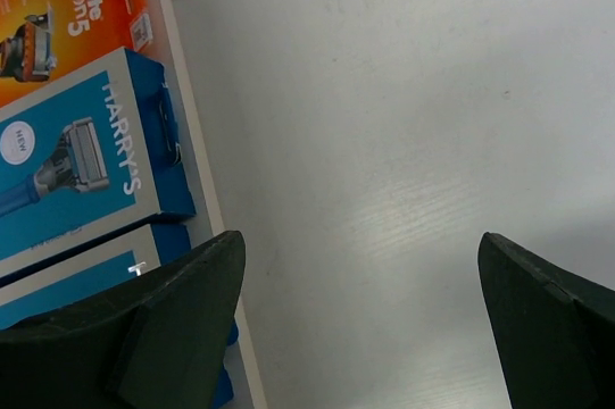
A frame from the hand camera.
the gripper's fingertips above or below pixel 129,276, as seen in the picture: Above.
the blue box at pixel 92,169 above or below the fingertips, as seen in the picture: Above.
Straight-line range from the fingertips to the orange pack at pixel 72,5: 291 millimetres.
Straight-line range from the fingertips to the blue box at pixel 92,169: 209 millimetres.
